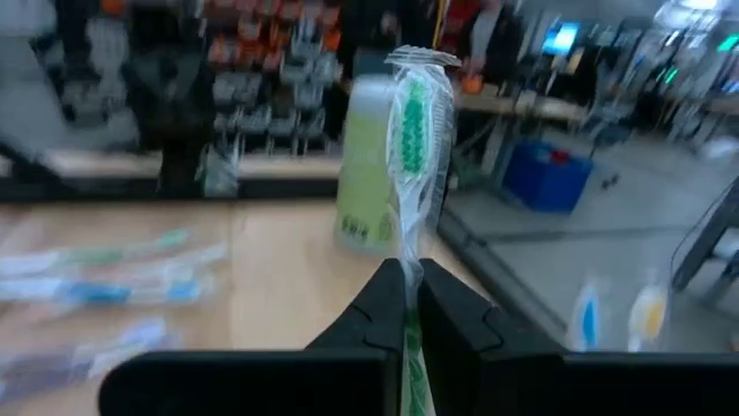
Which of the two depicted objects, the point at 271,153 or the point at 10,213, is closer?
the point at 10,213

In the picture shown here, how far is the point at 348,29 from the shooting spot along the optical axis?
2.016 m

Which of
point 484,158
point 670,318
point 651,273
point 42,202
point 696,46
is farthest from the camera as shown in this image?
point 696,46

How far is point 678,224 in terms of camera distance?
3076 millimetres

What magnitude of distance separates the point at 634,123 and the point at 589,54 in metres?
1.284

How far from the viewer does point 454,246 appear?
530 mm

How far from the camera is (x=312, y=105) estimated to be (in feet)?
7.006

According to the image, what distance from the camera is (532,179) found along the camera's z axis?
2868 mm

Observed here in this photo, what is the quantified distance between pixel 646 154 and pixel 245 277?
240.31 inches

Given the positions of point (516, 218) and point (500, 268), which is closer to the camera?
point (500, 268)

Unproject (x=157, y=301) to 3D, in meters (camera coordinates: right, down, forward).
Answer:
(-0.206, 0.088, 0.358)

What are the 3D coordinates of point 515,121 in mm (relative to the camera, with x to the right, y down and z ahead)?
(1127, -683, 2904)

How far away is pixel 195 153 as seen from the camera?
0.535 meters

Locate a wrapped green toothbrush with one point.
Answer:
(412,116)

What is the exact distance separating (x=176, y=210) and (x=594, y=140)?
3.952m

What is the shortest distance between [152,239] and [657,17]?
18.915 ft

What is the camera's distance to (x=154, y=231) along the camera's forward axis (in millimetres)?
466

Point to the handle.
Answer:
[407,253]

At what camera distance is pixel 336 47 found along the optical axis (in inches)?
80.16
